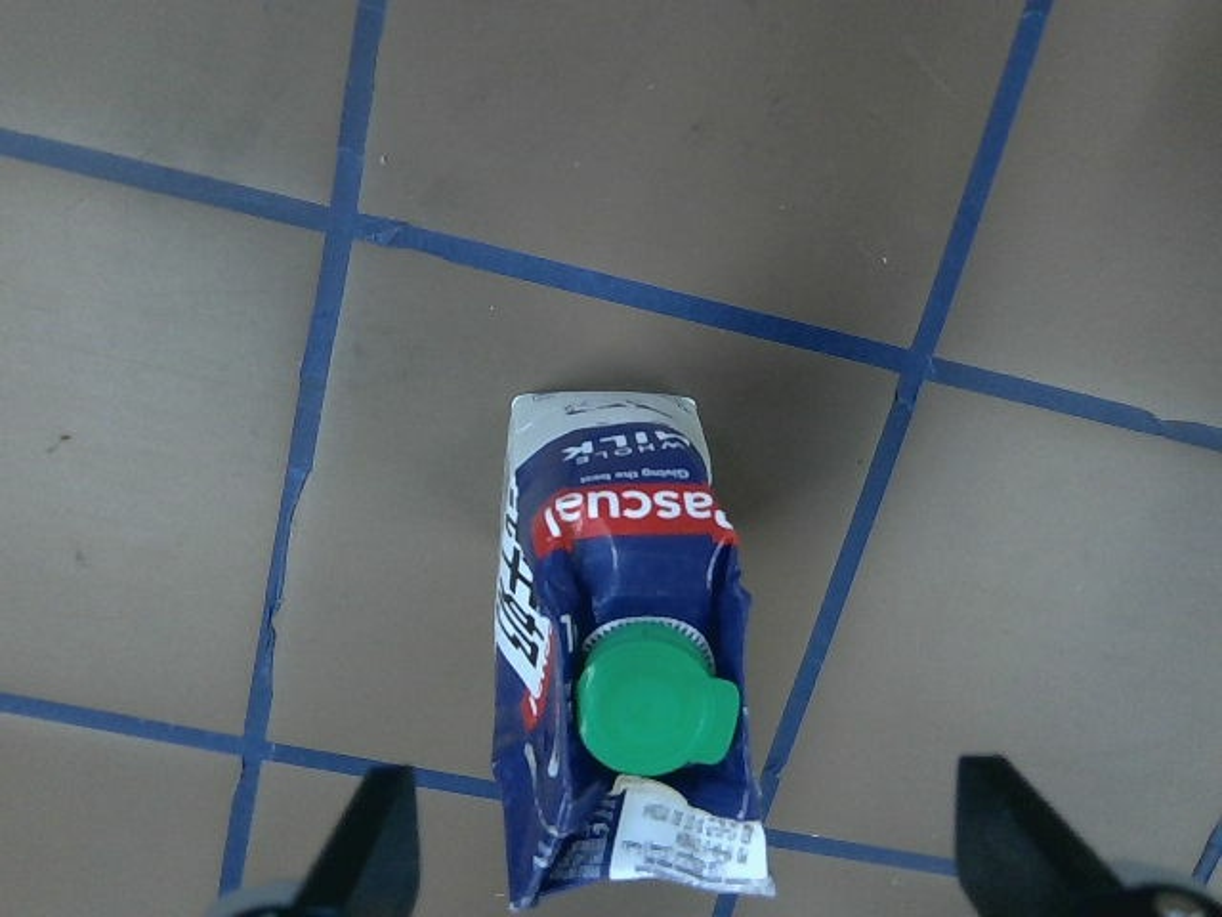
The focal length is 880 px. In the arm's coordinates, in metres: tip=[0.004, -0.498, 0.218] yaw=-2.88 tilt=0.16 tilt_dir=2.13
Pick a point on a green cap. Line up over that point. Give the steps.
Green cap: pixel (655, 715)
Where the gripper would land: (666, 706)
Gap right in the picture: about -0.001 m
Gap up in the picture: about -0.002 m
Picture right, in the arm's axes = (cos(yaw), sin(yaw)) = (cos(-2.88), sin(-2.88)) = (-0.966, -0.259)
Picture up, in the arm's axes = (-sin(yaw), cos(yaw)) = (0.259, -0.966)
Move = gap right * picture right + gap up * picture up = -0.001 * (-0.966, -0.259) + (-0.002) * (0.259, -0.966) = (0.000, 0.002) m
Target = tip + move = (0.004, -0.498) + (0.000, 0.002) = (0.004, -0.496) m
Length of the move = sqrt(0.000^2 + 0.002^2) = 0.002 m
Lined up already (within 0.02 m)? 0.002 < 0.02, so yes
